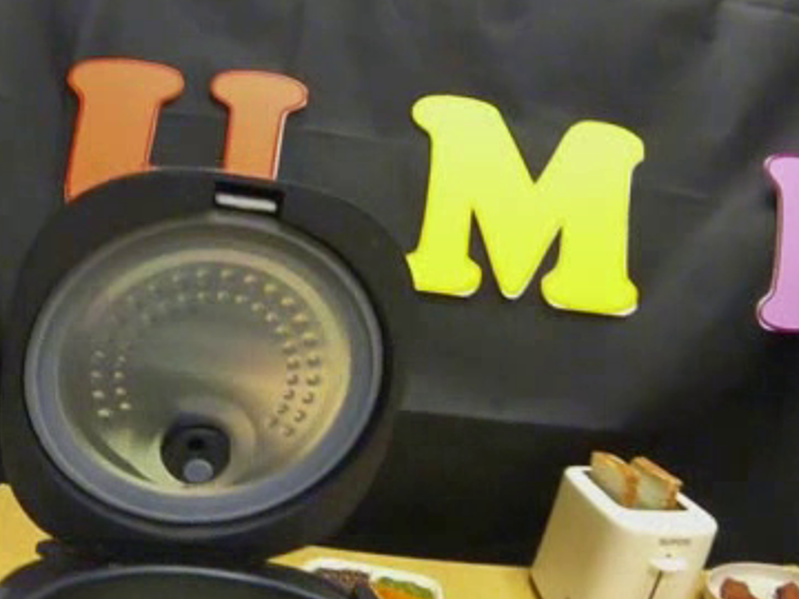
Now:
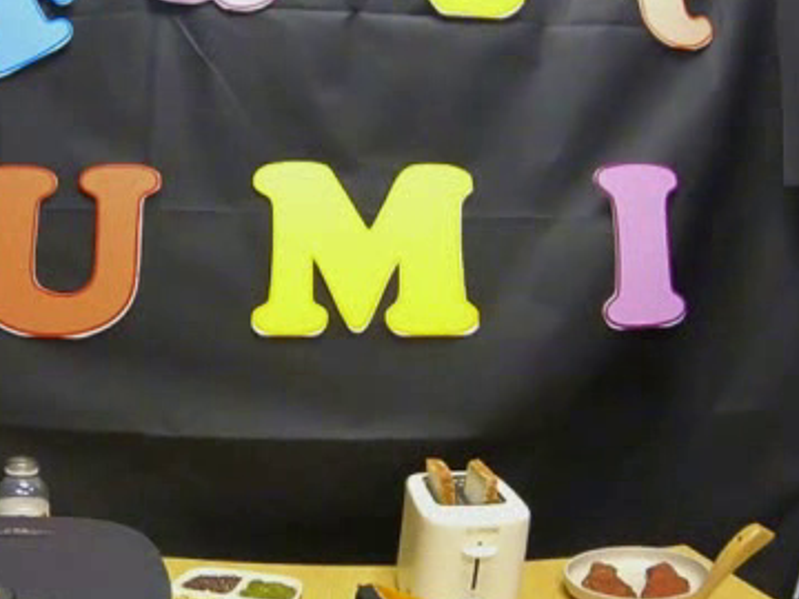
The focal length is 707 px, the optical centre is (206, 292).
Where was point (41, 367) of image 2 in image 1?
hidden
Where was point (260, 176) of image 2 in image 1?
[421, 107]
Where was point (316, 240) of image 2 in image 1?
[476, 188]
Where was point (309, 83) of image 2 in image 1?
[480, 15]
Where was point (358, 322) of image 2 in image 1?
[513, 287]
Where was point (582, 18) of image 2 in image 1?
[757, 0]
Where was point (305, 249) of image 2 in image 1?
[463, 196]
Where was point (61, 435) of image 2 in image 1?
hidden
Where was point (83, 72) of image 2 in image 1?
out of view
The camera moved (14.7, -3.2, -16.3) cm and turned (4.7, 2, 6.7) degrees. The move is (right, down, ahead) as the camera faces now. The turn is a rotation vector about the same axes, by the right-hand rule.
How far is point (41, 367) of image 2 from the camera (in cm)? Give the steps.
In image 1: hidden, so can't triangulate
Depth by eye ≈ 107.5 cm
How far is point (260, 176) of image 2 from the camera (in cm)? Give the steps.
In image 1: (421, 107)
Lens distortion: too large to triangulate
Depth by eye ≈ 110.1 cm
